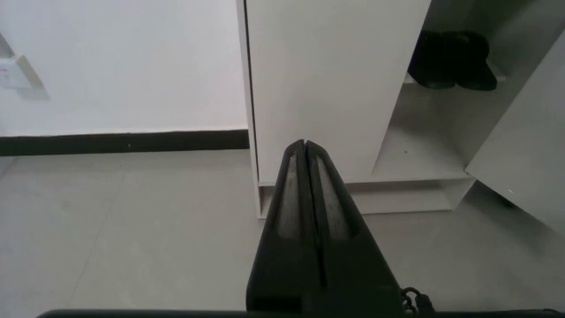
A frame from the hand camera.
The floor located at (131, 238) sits 68.7 cm from the camera.
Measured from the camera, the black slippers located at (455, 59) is 55.1 cm away.
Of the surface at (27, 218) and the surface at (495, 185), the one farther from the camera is the surface at (27, 218).
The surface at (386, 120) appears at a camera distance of 51.5 cm.
